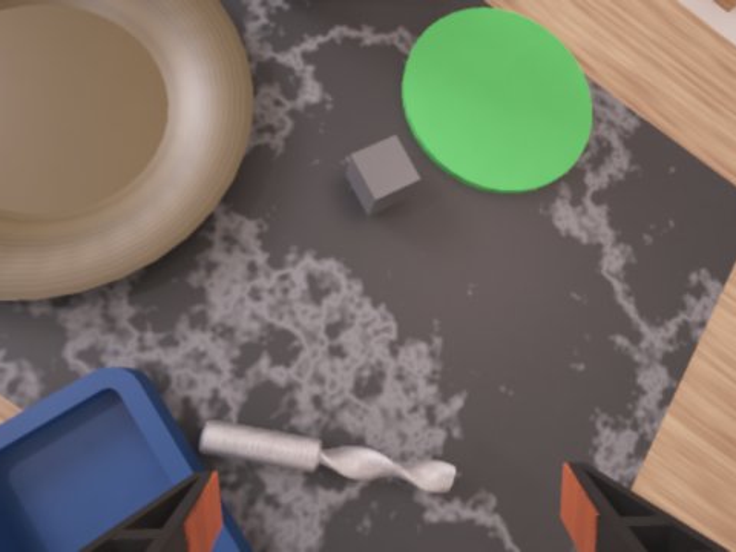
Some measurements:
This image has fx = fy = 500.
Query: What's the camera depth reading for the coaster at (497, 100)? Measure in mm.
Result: 245 millimetres
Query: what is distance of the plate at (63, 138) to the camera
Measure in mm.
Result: 212 millimetres
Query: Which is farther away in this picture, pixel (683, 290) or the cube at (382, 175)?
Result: Pixel (683, 290)
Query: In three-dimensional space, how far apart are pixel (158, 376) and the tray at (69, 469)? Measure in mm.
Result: 44 millimetres
